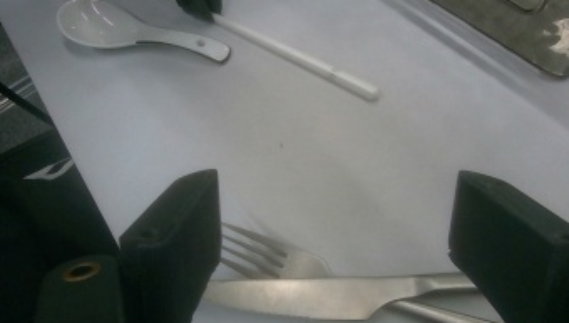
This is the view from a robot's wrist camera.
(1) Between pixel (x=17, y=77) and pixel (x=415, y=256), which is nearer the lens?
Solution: pixel (x=415, y=256)
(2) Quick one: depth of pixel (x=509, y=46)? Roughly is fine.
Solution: 23 cm
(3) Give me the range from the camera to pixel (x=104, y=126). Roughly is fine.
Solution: 25 cm
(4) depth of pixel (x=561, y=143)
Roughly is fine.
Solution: 20 cm
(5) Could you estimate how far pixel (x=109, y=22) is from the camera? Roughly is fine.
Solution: 28 cm
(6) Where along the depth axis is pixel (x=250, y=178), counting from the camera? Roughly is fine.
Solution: 22 cm
